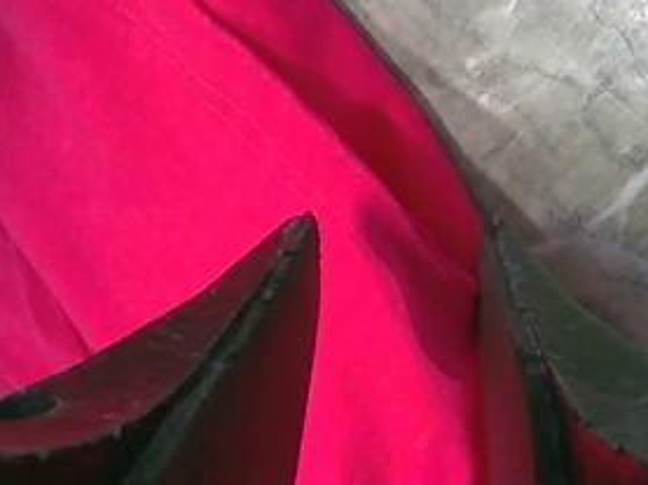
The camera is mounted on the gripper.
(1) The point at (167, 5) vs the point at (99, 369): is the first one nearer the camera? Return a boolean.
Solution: false
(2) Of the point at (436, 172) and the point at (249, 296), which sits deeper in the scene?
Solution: the point at (436, 172)
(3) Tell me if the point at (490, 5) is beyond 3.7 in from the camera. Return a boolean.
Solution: true
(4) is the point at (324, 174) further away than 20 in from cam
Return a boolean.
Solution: false
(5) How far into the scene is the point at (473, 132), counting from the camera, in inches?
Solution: about 6.3 in
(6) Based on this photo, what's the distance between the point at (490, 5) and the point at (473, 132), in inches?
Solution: about 0.9 in
